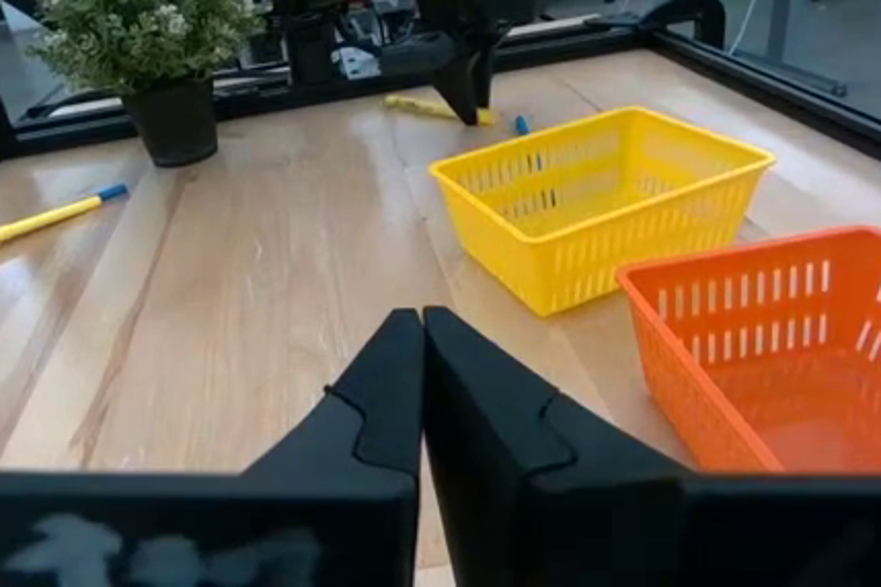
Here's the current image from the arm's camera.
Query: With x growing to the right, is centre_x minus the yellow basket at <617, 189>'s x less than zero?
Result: yes
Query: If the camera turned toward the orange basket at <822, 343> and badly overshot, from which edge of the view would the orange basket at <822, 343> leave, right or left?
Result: left
